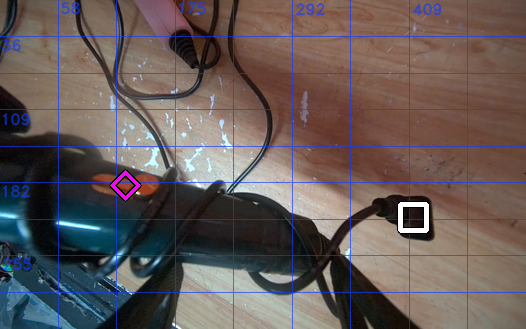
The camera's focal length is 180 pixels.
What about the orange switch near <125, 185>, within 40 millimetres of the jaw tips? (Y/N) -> N
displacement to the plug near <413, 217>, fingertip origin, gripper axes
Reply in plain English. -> Shift 88 millimetres right, 14 millimetres up and 18 millimetres forward.
